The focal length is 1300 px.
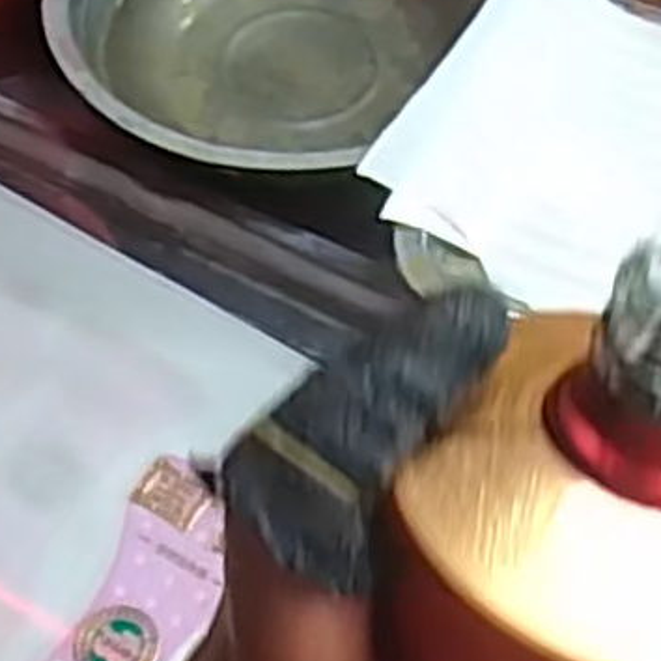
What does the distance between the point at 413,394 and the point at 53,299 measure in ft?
1.071

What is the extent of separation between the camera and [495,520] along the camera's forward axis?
199 millimetres

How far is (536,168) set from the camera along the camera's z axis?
1.486ft

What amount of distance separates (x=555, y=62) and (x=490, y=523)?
0.316 metres

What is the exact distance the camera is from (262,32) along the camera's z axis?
57.1 cm

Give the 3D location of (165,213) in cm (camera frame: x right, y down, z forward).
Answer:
(-6.5, -4.6, 50.8)

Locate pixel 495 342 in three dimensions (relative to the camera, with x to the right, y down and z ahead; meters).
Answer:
(0.026, 0.002, 0.202)

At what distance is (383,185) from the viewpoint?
438 mm

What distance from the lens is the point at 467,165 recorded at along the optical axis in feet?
1.467

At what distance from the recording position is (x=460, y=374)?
0.198 m

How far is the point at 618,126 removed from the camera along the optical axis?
469 mm

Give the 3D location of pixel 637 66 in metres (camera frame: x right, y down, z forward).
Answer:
(0.116, -0.100, 0.487)

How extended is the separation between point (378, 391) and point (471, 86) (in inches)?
11.36

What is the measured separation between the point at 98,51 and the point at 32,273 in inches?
4.30

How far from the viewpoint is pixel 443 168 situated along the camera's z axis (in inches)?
17.48

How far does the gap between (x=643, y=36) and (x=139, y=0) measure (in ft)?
0.710

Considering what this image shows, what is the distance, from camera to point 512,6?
0.493 m
